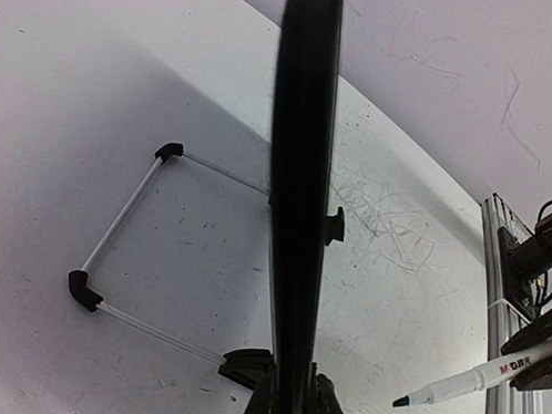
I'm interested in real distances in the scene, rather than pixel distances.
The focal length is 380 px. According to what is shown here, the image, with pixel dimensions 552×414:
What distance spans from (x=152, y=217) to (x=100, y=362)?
11.1cm

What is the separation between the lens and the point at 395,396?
10.45 inches

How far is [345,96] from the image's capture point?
1.978 ft

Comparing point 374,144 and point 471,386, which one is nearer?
point 471,386

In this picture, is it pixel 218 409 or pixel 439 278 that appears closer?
pixel 218 409

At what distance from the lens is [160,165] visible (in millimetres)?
294

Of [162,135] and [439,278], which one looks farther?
[439,278]

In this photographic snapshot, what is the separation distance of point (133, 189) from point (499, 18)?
2.054ft

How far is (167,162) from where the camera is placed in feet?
0.986

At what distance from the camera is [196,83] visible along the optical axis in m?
0.394

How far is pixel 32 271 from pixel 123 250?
6.2 centimetres

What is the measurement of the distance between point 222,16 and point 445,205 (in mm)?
469

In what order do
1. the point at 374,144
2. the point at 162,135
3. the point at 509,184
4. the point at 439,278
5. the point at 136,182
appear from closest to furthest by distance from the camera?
the point at 136,182 < the point at 162,135 < the point at 439,278 < the point at 374,144 < the point at 509,184

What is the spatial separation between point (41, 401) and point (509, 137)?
743mm

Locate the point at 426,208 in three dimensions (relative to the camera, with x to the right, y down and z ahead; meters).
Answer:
(0.210, 0.003, 0.501)

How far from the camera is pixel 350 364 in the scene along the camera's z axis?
0.875 ft

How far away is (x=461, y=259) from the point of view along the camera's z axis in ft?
1.543

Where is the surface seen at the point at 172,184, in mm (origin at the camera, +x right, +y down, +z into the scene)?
(-81, -17, 289)

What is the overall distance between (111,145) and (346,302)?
231 mm

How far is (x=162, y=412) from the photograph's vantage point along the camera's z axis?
18.1 cm

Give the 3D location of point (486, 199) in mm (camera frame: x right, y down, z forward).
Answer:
(415, -12, 668)

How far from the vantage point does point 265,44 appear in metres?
0.568

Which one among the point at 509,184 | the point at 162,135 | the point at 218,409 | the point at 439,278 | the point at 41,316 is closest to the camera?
the point at 41,316
